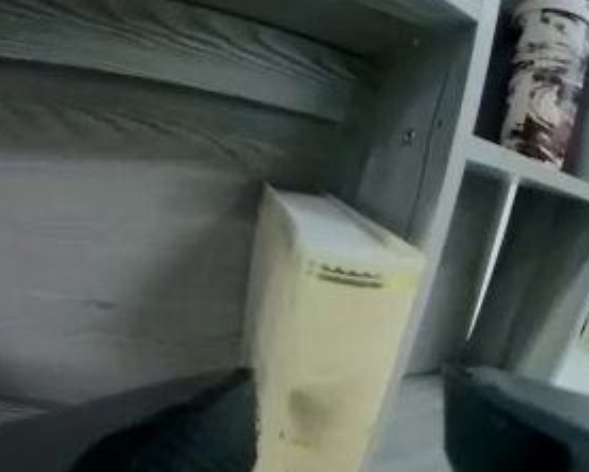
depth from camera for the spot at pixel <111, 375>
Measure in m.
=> 0.264 m.
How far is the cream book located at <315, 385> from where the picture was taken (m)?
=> 0.120 m.
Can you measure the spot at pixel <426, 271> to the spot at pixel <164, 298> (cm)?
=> 20.4 cm.
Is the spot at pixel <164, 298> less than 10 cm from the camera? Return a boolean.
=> False
